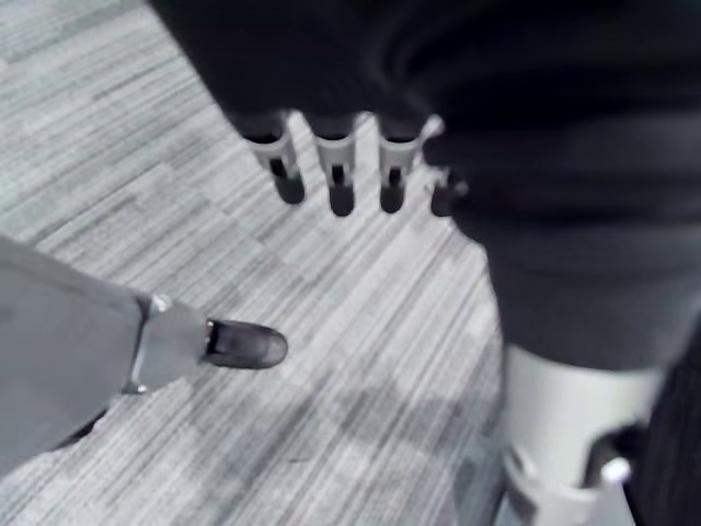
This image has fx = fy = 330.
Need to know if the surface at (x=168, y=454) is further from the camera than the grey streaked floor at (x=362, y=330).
no
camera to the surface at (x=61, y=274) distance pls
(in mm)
about 144 millimeters
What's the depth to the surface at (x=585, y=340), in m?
about 0.063 meters
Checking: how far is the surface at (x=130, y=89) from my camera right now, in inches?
about 21.5 inches
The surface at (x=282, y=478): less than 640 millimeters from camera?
yes
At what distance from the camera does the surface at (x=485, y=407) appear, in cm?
about 61.0 centimeters
